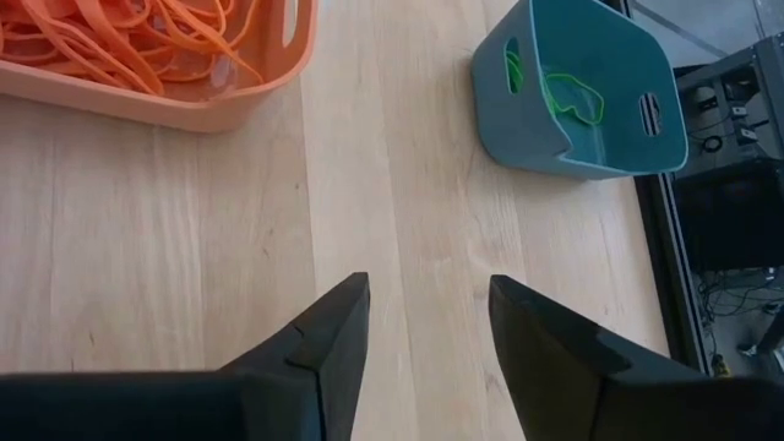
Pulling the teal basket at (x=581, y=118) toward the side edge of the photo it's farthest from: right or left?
left
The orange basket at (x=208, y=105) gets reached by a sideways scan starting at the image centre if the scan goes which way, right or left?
left
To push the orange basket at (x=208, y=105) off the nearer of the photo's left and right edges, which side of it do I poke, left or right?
right
